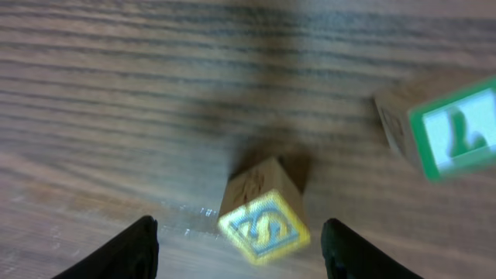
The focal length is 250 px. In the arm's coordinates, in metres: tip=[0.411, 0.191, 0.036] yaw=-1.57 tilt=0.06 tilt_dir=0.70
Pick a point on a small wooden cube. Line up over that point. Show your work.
Small wooden cube: at (260, 224)
Going straight down, the gripper lands at: (246, 215)
Offset right in the picture ≈ 0.006 m
Offset up in the picture ≈ -0.004 m
Picture right, in the arm's axes = (cos(yaw), sin(yaw)) = (cos(-1.57), sin(-1.57)) = (0.001, -1.000)
Picture up, in the arm's axes = (-sin(yaw), cos(yaw)) = (1.000, 0.001)
Move = offset right × picture right + offset up × picture up = 0.006 × (0.001, -1.000) + (-0.004) × (1.000, 0.001) = (-0.004, -0.006) m
Target = tip + move = (0.411, 0.191) + (-0.004, -0.006) = (0.407, 0.185) m
Length of the move = √((-0.004)² + (-0.006)²) = 0.007 m
Lined up to begin with (within 0.02 m)? 0.007 < 0.02, so yes
